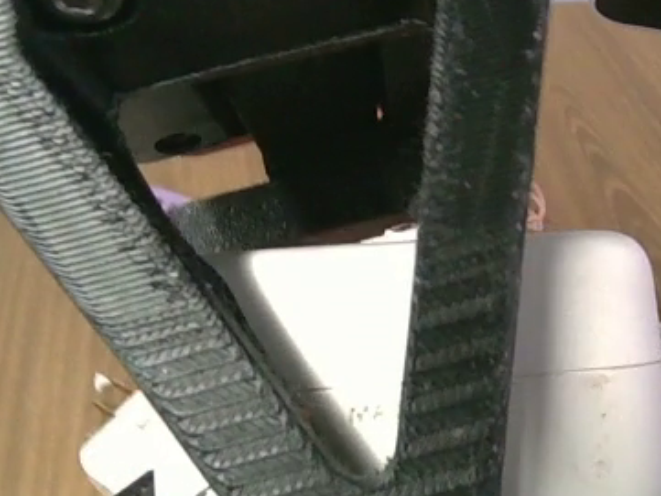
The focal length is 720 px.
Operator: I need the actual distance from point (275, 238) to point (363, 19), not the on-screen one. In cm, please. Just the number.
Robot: 7
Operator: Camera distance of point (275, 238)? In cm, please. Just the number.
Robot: 14
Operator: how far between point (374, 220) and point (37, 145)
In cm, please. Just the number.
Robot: 8
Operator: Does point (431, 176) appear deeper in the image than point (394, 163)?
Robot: No.
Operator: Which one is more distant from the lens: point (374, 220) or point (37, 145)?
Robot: point (374, 220)
